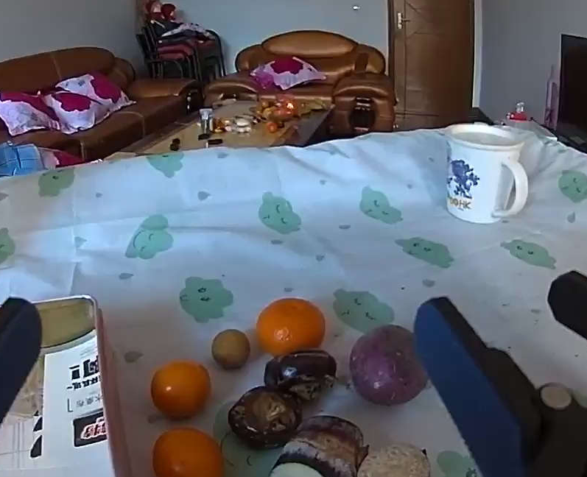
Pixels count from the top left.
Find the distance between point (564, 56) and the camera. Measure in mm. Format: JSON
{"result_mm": 1698}
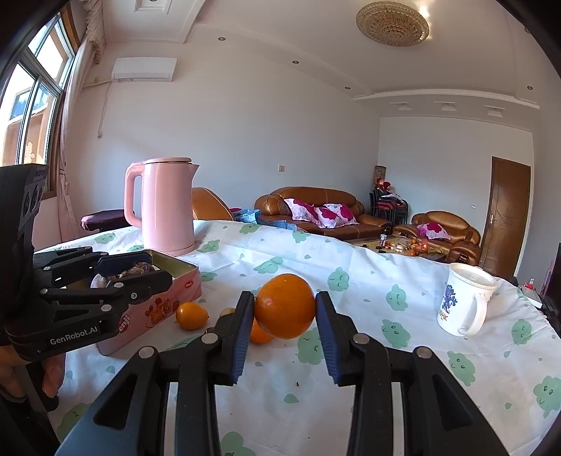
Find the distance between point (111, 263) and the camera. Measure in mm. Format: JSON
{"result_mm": 142}
